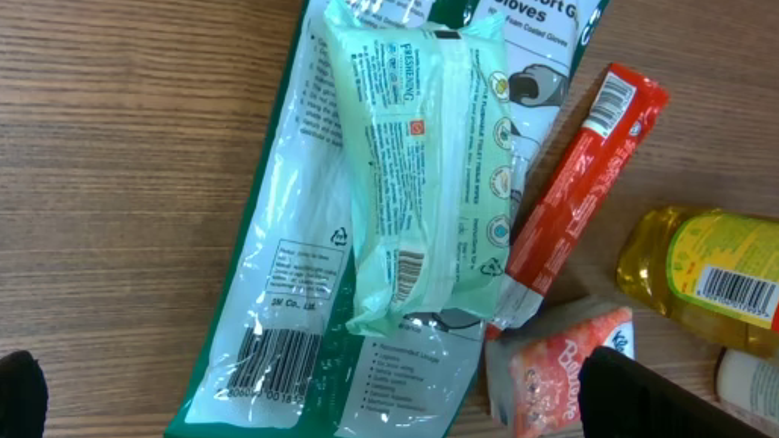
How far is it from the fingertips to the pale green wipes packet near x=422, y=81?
120 mm
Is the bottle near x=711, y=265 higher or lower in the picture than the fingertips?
higher
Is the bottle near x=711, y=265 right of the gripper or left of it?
right
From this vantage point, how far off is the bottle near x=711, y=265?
230 mm
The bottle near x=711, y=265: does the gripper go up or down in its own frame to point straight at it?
down
